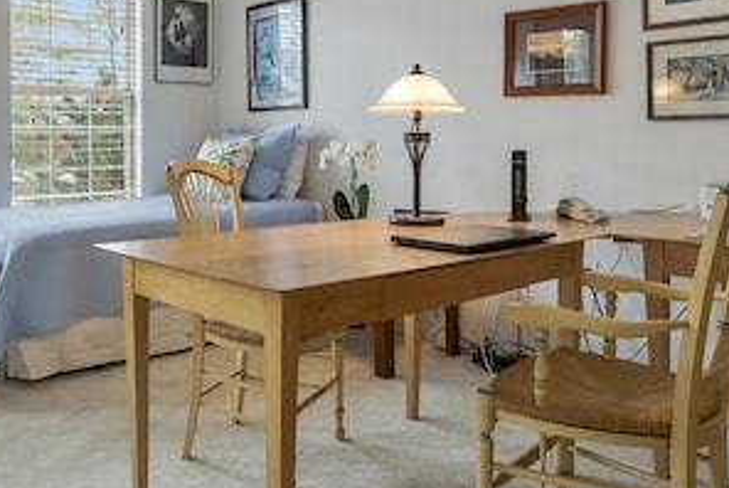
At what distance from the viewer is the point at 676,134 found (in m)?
3.25

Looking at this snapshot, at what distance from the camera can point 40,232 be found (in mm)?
3043

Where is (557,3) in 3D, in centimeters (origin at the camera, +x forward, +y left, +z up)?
(345, -81, 104)

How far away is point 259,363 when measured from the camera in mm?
3123

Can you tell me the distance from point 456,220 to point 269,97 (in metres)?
2.13

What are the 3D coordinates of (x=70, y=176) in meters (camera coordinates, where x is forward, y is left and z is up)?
(4.24, 1.70, 0.38)

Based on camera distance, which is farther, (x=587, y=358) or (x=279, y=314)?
(x=587, y=358)

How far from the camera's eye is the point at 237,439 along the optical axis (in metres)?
2.69

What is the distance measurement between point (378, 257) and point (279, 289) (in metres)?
0.48

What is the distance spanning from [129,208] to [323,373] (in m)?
1.23

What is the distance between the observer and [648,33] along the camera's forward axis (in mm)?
3249

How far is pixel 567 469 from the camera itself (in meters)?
2.44

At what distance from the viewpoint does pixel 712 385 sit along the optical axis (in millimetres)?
1964

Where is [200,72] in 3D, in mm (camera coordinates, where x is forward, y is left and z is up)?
(4787, 1048, 1092)

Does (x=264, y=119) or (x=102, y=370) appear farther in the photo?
(x=264, y=119)

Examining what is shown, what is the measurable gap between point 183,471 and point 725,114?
2.30 metres

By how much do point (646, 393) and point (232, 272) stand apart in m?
1.00

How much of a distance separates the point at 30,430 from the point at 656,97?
2.67 metres

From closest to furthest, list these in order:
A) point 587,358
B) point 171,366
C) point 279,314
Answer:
1. point 279,314
2. point 587,358
3. point 171,366

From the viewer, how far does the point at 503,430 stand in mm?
2918

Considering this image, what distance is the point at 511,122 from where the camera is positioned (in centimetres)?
367

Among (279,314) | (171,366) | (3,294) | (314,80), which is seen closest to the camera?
(279,314)
